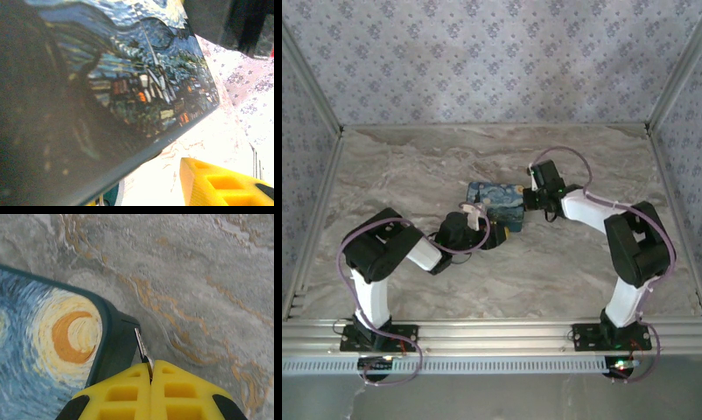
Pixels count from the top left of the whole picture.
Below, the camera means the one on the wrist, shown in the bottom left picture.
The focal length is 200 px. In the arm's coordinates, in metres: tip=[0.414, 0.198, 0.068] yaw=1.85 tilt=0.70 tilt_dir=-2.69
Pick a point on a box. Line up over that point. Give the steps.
Box: pixel (30, 343)
Going straight down, the gripper lands at: (160, 363)
Offset right in the image ≈ -0.053 m
Offset up in the image ≈ 0.013 m
Image right, in the arm's axes = (cos(yaw), sin(yaw)) = (cos(1.85), sin(1.85)) = (-0.276, 0.961)
Image up, in the arm's axes = (-sin(yaw), cos(yaw)) = (-0.961, -0.276)
Move = offset right × image right + offset up × image up = -0.053 × (-0.276, 0.961) + 0.013 × (-0.961, -0.276) = (0.002, -0.055) m
New position = tip + move = (0.414, 0.198) + (0.002, -0.055) = (0.416, 0.143) m
Distance to move = √(0.002² + (-0.055)²) = 0.055 m
Lined up to begin with (within 0.02 m)? 0.055 ≥ 0.02, so no
